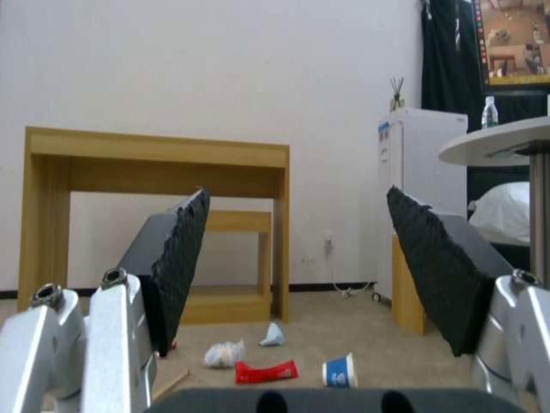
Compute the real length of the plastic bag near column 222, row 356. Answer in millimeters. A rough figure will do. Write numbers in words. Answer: one hundred fifty-seven millimetres
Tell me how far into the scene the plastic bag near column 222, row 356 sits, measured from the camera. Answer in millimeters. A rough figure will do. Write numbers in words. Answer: one thousand sixty-six millimetres
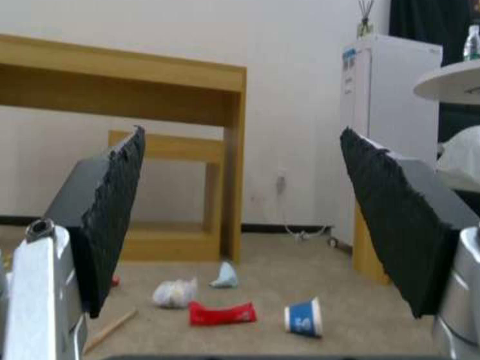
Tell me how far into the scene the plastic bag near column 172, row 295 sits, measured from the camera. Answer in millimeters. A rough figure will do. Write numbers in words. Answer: one thousand eighty-two millimetres
